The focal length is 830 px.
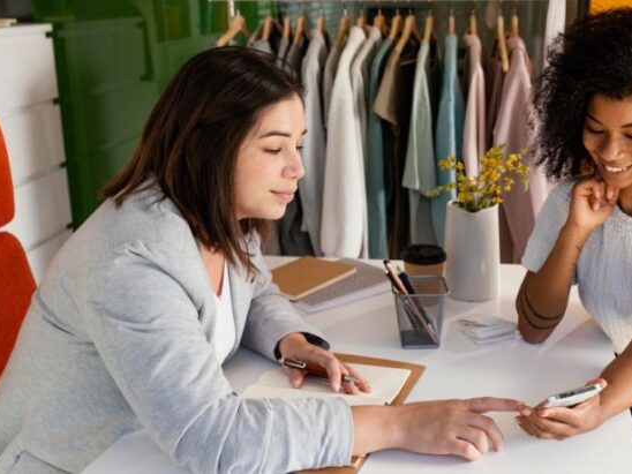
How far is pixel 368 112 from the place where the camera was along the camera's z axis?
258 centimetres

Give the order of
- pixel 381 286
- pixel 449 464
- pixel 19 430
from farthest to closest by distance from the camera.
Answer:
1. pixel 381 286
2. pixel 19 430
3. pixel 449 464

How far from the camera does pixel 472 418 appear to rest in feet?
3.56

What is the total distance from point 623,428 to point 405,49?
1753 millimetres

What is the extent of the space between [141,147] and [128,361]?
351 mm

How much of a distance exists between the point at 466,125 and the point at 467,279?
96 cm

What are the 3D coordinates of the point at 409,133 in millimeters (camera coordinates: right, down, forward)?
(286, -316, 2509)

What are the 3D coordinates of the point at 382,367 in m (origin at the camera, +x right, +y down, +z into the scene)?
(0.11, 0.21, 1.34)

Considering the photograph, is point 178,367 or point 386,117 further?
point 386,117

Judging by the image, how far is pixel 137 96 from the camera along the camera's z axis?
3.06m

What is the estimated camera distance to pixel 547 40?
2381 mm

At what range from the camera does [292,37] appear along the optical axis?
2688mm

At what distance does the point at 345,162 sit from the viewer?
8.26 feet

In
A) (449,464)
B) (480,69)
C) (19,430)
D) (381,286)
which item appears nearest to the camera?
(449,464)

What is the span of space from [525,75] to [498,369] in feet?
4.30

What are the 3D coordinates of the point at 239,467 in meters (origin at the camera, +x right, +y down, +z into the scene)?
(-0.09, 0.28, 1.03)

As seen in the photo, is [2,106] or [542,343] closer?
[542,343]

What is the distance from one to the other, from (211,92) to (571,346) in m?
0.74

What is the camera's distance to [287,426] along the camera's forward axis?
106 centimetres

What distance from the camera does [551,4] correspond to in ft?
7.67

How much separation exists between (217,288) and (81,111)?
193 centimetres

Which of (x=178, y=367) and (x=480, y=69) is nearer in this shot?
(x=178, y=367)

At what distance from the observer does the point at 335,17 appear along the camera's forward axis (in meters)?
2.90
